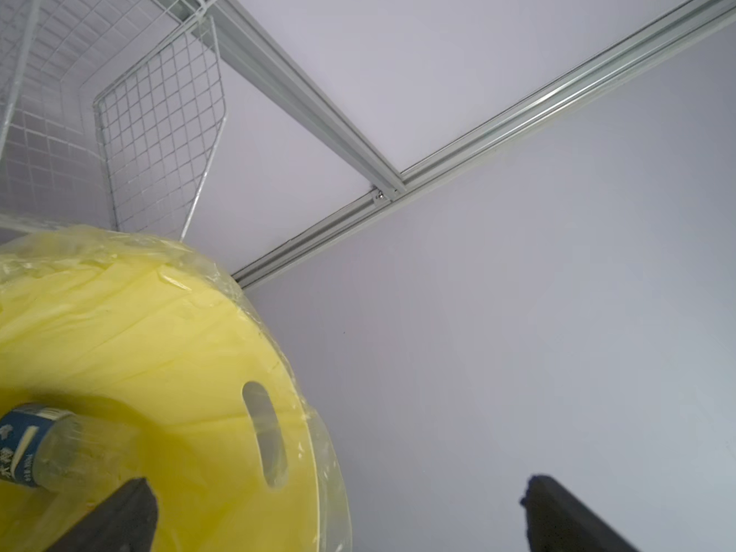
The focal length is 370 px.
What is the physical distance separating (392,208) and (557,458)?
424 millimetres

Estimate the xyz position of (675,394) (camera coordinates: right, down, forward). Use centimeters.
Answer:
(37.9, 14.0, 50.2)

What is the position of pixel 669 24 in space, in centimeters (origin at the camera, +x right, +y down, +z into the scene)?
(34.6, -27.2, 48.0)

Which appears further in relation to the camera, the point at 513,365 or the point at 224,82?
the point at 513,365

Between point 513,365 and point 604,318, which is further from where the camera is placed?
point 513,365

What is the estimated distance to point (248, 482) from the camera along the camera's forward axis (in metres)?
0.30

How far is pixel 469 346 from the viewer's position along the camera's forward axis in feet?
1.95

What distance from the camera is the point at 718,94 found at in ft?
1.63

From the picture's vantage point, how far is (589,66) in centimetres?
51.0

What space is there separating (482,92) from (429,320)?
1.022 ft

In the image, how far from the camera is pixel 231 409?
0.32 meters

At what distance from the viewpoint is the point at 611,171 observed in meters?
0.54

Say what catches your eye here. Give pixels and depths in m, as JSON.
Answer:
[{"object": "blue-labelled bottle", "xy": [35, 445], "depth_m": 0.246}]

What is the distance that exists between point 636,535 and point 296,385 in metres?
0.50

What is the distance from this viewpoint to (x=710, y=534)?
0.48 metres

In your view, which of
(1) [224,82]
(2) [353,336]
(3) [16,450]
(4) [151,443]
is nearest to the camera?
(3) [16,450]

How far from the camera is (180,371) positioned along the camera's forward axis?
0.32m

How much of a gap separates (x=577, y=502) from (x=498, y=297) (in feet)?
1.71
